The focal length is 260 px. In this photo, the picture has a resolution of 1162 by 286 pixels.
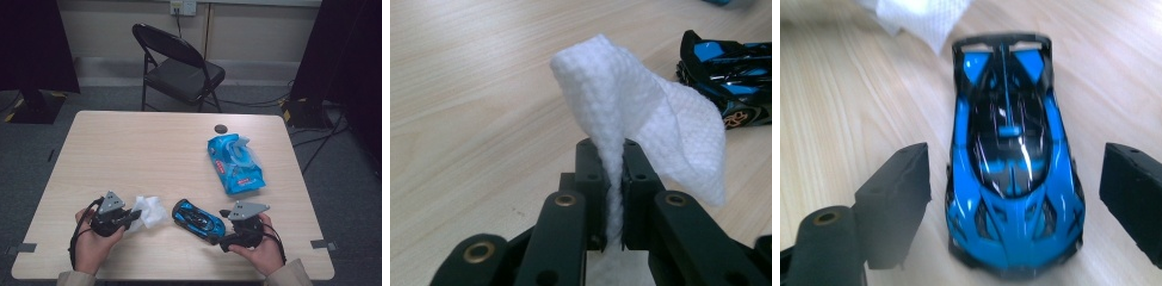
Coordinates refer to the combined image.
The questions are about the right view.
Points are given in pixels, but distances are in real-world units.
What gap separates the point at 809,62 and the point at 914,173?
0.692 feet

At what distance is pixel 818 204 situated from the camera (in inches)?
6.24

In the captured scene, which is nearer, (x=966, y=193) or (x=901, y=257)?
(x=901, y=257)

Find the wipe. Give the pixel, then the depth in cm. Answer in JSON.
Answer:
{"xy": [920, 14], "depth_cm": 19.1}

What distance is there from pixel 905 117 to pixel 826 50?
0.387ft

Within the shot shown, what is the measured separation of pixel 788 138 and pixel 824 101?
0.120 ft

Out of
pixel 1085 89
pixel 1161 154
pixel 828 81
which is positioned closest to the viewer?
pixel 1161 154

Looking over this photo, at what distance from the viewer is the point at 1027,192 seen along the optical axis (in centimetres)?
12.2

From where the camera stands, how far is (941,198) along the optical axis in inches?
6.01

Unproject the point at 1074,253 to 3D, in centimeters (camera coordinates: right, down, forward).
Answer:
(5.0, 5.3, 12.0)

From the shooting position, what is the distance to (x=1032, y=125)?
137 millimetres

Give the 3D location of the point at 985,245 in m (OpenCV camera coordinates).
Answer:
(0.007, 0.047, 0.118)

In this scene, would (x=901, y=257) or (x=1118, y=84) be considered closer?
(x=901, y=257)

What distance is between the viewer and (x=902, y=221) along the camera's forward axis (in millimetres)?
73

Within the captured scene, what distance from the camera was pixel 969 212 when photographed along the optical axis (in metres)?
0.122

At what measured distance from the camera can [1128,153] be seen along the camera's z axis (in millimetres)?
78

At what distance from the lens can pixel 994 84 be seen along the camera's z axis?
156 millimetres

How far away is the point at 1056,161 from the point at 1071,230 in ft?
0.110
